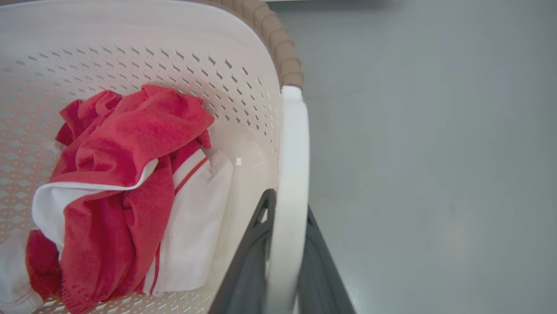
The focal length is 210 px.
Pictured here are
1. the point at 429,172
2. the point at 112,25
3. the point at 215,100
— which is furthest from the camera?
the point at 429,172

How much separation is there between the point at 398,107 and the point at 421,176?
8.2 centimetres

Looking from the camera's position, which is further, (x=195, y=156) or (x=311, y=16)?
(x=311, y=16)

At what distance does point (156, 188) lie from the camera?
0.497 feet

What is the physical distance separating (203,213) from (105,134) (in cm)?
8.7

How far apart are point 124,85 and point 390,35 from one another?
29.0cm

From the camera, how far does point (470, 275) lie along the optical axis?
0.689 feet

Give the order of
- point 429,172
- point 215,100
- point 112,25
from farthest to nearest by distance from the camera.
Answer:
point 429,172, point 215,100, point 112,25

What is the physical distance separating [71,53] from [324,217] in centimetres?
26.3

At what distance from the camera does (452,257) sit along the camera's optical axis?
8.46 inches

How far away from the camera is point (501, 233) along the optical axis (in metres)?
0.212

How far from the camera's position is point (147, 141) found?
13.5cm

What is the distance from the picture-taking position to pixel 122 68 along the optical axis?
6.44 inches

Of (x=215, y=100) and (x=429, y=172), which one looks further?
(x=429, y=172)

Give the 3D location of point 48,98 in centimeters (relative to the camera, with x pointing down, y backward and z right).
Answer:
(-5.3, -17.9, -20.5)

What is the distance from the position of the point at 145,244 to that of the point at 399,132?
268mm

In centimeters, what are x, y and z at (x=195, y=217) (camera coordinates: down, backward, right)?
(4.8, -16.9, -6.5)

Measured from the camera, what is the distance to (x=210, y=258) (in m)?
0.176

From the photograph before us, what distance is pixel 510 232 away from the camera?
21.1 centimetres

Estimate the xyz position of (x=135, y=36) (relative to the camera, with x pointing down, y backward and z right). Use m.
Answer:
(-0.079, -0.134, -0.093)

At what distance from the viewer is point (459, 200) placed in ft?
0.730

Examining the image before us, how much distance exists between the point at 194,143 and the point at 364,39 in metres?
0.232

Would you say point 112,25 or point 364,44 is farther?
point 364,44
